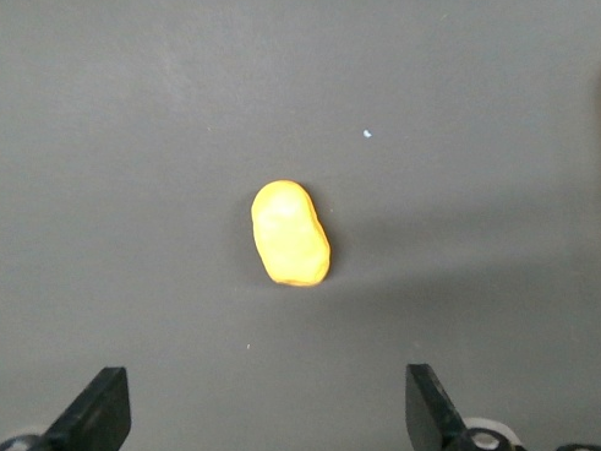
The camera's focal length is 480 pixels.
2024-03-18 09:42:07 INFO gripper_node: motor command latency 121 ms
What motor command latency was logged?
121 ms
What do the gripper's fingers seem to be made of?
They look like they are made of black plastic or dark-coated metal.
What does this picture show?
A smooth yellow, rounded lump lies on a plain grey surface, with two black gripper fingers showing at the bottom edge.
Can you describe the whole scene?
A single yellow, oblong object rests near the middle of a plain grey surface, with a few tiny pale specks around it. Soft shadows fall across the surface, mostly on the right. Two dark gripper fingers reach in from the bottom left and bottom right.
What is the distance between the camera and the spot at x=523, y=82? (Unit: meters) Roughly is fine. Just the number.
0.40
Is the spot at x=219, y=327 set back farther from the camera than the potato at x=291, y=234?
Yep
